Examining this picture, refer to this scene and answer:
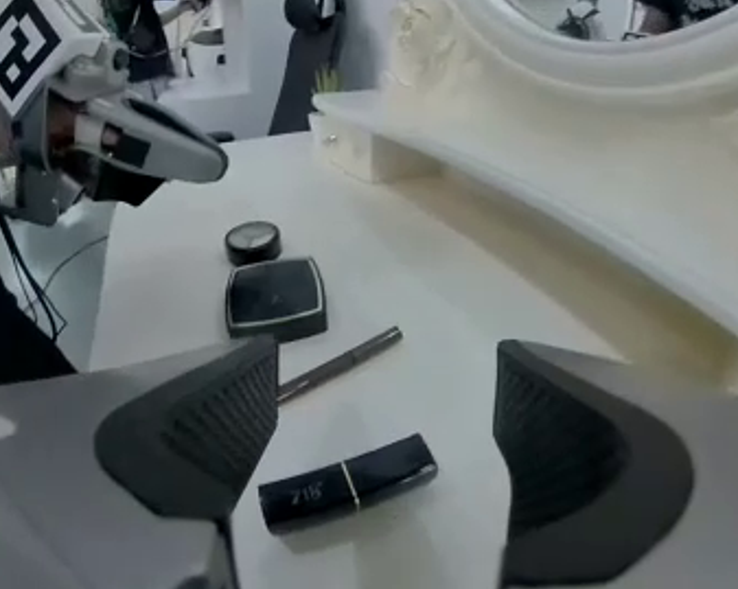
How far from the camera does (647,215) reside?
0.157m

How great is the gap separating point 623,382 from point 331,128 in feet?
1.467

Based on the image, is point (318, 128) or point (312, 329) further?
point (318, 128)

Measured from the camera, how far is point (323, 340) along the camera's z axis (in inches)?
8.92

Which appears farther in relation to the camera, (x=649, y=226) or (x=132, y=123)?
(x=132, y=123)

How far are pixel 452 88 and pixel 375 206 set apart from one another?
0.181m

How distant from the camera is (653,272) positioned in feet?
0.430

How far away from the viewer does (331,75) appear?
49.0cm

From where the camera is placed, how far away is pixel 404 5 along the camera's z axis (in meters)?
0.342

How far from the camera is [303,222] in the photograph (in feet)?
1.102

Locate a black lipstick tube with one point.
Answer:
(347, 480)

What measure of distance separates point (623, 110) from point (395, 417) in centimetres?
27.0

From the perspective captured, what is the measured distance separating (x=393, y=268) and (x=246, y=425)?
0.205 m

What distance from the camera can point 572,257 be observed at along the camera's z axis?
10.76 inches

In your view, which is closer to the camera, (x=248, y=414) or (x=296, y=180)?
(x=248, y=414)

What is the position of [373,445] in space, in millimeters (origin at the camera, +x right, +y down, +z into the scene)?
(2, 78, 175)

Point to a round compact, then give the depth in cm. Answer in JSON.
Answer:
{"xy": [255, 241], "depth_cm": 27.7}

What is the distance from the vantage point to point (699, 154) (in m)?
0.156

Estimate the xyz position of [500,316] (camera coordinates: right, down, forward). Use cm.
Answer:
(9.3, 1.9, 23.3)
